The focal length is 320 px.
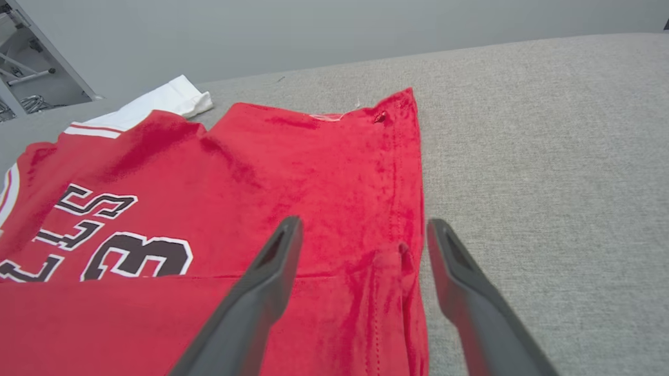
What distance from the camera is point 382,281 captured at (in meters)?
0.140

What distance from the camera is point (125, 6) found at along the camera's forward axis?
0.601 m

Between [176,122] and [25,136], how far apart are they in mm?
305

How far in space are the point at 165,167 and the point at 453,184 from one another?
0.228 m

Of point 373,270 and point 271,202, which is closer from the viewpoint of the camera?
point 373,270

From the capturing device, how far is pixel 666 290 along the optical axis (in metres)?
0.131

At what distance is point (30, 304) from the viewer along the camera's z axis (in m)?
0.207

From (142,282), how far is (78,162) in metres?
0.175

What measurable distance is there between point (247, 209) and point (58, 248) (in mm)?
149

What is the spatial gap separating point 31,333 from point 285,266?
0.706ft

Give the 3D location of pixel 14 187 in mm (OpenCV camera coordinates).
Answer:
(-307, -1, 308)

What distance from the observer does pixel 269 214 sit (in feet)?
0.672

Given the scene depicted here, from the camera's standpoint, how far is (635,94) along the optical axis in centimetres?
22.3

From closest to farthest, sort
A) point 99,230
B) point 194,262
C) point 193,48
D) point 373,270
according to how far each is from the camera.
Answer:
point 373,270
point 194,262
point 99,230
point 193,48

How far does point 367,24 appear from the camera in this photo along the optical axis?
528mm

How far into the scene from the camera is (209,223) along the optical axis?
21.8 cm

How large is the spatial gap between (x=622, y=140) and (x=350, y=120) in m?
0.190

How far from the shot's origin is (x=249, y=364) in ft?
0.217

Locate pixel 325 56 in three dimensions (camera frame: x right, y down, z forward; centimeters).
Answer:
(-1.5, -24.2, 58.9)

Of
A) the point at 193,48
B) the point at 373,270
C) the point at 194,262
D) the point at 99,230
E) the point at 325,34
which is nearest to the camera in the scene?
the point at 373,270

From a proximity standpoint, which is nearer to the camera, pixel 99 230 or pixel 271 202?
pixel 271 202

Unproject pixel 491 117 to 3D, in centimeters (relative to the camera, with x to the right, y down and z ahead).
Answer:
(12.0, -5.4, 23.6)

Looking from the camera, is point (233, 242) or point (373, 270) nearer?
point (373, 270)
